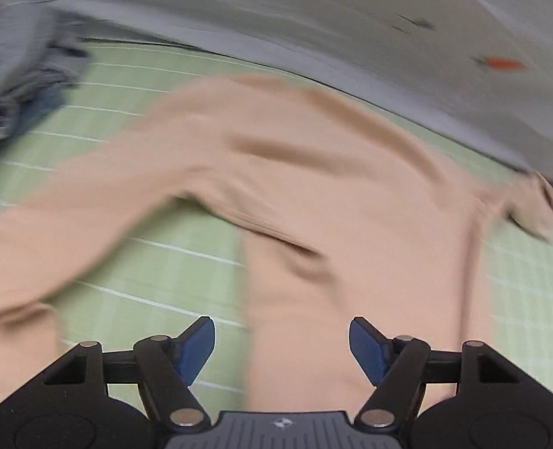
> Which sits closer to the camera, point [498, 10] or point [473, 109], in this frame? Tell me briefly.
Should be point [498, 10].
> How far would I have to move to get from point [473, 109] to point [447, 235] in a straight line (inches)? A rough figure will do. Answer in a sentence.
It's about 9 inches.
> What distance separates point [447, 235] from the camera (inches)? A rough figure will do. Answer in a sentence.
I'd estimate 12 inches.
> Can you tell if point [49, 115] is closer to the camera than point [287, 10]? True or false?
True
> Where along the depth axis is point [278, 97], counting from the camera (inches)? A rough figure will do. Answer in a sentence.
It's roughly 15 inches from the lens.
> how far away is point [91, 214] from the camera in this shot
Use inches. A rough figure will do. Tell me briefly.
9 inches, roughly.
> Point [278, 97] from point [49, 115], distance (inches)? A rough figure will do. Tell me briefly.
Around 11 inches, point to point.
